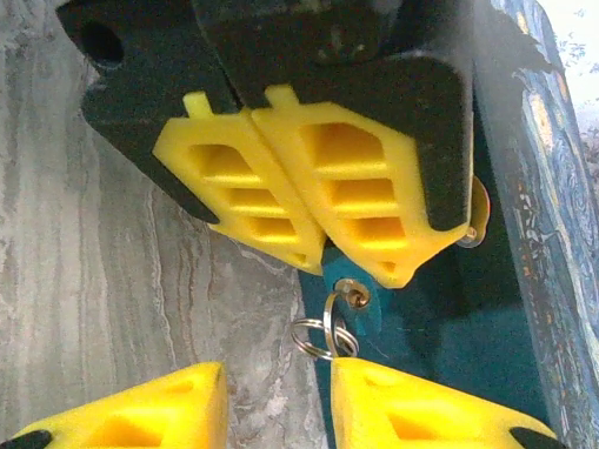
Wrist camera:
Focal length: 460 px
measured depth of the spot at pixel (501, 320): 124 millimeters
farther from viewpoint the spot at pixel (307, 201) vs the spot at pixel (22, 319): the spot at pixel (22, 319)
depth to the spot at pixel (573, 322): 147 millimeters
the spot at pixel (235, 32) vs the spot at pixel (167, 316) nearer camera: the spot at pixel (235, 32)
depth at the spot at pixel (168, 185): 80 millimeters
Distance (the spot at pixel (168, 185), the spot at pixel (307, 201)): 25 millimeters
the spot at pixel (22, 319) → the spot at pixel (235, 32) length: 85 millimeters
